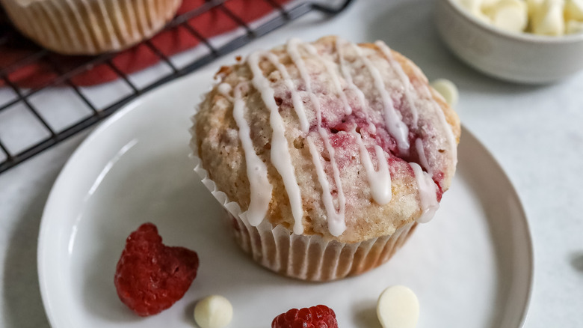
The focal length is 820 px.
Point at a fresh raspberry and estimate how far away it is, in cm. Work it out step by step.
Location: (153, 272)
Edge pixels: (143, 316), (155, 226)
Size in pixels = √((155 − 143)² + (316 − 226)²) = 91 px
True size ≈ 2.5 cm
Depth = focal length × true size ÷ size in pixels = 820 × 2.5 ÷ 91 = 22.5 cm
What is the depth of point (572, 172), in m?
0.28
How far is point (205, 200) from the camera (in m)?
0.26
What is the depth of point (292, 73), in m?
0.24
